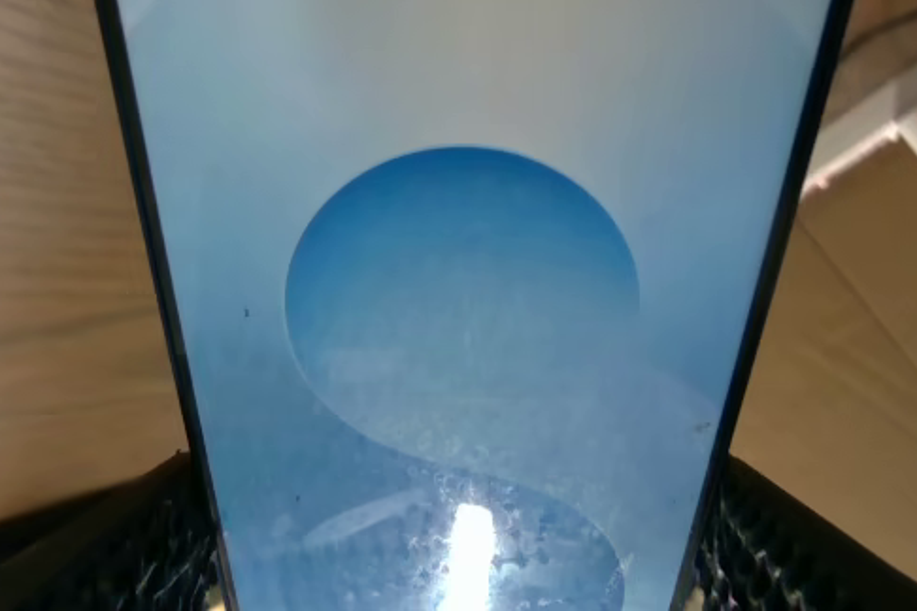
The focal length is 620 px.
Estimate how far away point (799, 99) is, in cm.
6.7
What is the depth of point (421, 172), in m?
0.07
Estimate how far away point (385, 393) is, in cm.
8.0
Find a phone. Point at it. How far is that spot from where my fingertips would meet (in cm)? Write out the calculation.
Where the fingertips would meet: pixel (457, 489), depth ≈ 9.5 cm
Phone: pixel (468, 127), depth ≈ 6.7 cm
Forward = object depth - fingertip depth = 6.7 - 9.5 = -2.8 cm
Right of the fingertips ≈ 0.2 cm
Down from the fingertips ≈ -5.0 cm
Distance = √(forward² + right² + down²) = √((-2.8)² + 0.2² + (-5.0)²) = 5.7 cm
